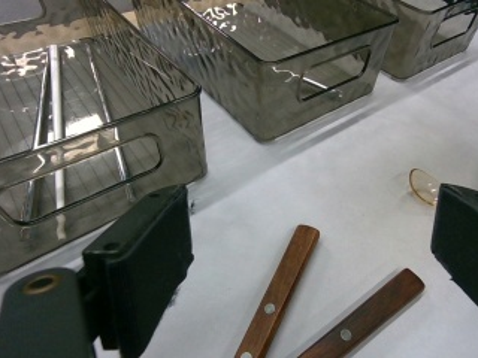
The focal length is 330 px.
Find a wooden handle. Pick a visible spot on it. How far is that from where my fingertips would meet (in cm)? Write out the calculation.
Where the fingertips would meet: at (314, 200), depth: about 11.4 cm
Wooden handle: at (272, 308), depth: about 17.9 cm
Forward = object depth - fingertip depth = 17.9 - 11.4 = 6.5 cm
Right of the fingertips: about -1.7 cm
Down from the fingertips: about 6.4 cm
Straight-line distance = sqrt(forward^2 + right^2 + down^2) = sqrt(6.5^2 + (-1.7)^2 + 6.4^2) = 9.3 cm
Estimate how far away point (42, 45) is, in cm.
34.2
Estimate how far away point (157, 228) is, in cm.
7.6
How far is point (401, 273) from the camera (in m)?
0.199
